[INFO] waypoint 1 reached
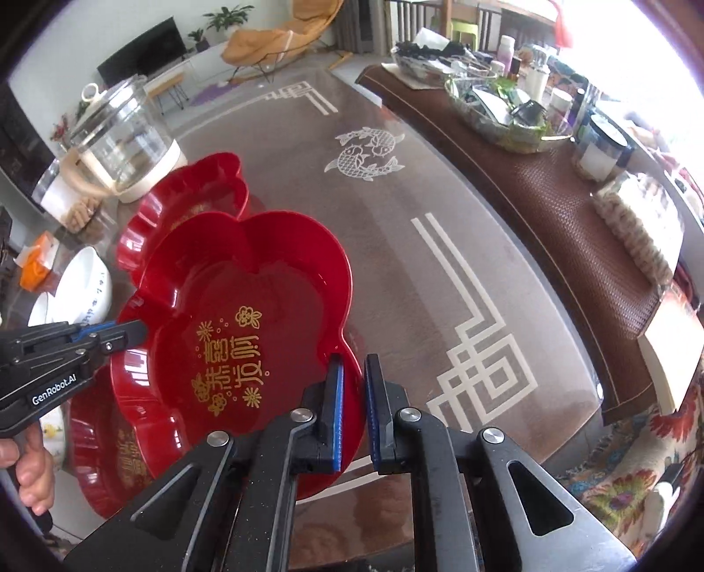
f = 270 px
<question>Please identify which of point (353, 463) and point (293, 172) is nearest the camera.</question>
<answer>point (353, 463)</answer>
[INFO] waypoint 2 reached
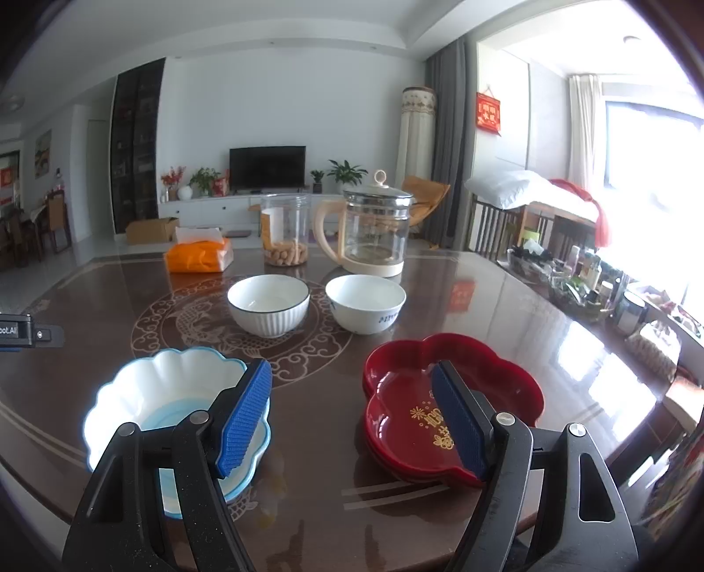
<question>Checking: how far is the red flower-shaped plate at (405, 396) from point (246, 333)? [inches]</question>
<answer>9.1 inches</answer>
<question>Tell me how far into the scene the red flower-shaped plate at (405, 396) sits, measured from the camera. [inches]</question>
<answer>9.7 inches</answer>
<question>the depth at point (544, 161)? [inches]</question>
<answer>86.0 inches</answer>
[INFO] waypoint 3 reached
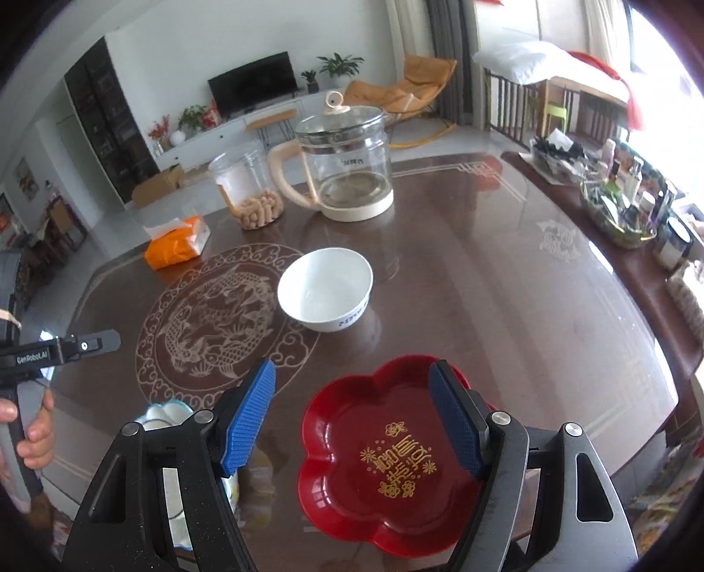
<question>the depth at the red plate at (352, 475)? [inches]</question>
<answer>8.1 inches</answer>
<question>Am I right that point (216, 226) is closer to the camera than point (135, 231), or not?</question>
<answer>yes</answer>
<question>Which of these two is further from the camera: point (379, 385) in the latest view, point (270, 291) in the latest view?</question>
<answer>point (270, 291) in the latest view</answer>
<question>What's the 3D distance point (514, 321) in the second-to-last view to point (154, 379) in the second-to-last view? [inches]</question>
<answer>21.5 inches</answer>
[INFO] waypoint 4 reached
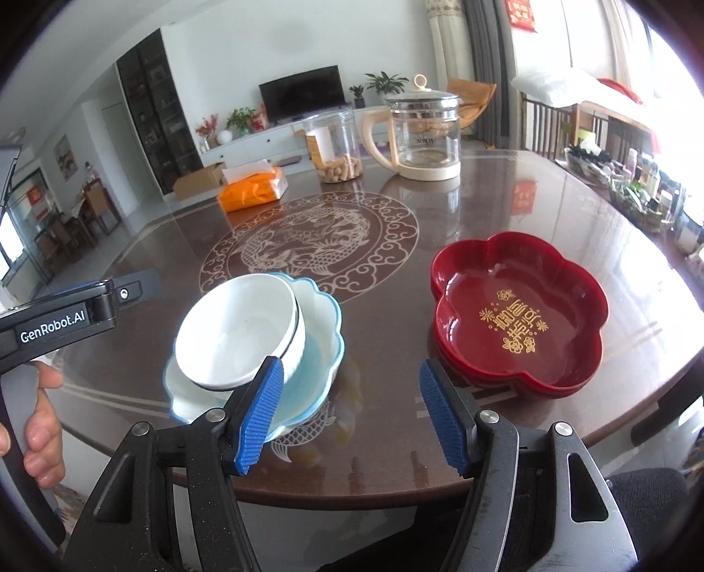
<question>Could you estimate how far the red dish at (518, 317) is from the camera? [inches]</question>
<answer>8.5 inches</answer>
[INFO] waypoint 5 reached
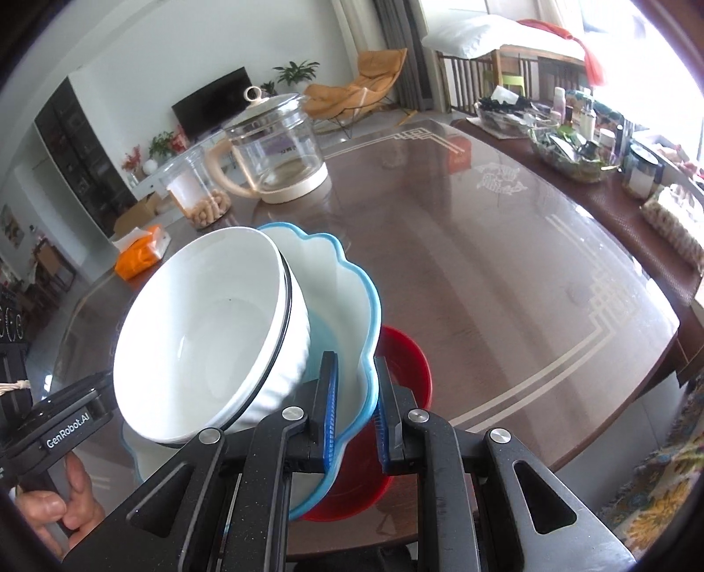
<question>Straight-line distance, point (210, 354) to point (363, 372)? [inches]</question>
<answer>3.8 inches</answer>
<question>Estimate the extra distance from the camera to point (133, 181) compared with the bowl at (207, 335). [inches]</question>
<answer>79.9 inches</answer>
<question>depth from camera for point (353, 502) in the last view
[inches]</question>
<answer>5.0 inches</answer>
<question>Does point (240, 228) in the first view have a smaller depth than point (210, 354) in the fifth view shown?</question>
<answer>no</answer>
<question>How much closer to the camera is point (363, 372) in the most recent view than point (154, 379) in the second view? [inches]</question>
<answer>4.7 inches</answer>
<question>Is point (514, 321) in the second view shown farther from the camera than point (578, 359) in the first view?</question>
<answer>yes</answer>
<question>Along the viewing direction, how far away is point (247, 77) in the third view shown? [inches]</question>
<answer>75.4 inches</answer>
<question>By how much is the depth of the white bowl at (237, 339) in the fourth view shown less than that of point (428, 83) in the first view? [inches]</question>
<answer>9.5 inches</answer>
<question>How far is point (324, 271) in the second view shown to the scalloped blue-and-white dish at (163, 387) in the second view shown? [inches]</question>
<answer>16.3 inches</answer>
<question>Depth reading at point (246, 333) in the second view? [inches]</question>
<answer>14.2 inches</answer>
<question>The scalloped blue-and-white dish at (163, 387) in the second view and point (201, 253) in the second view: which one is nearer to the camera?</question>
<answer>the scalloped blue-and-white dish at (163, 387) in the second view</answer>
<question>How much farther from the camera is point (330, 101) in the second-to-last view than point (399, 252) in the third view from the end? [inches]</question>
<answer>76.5 inches</answer>
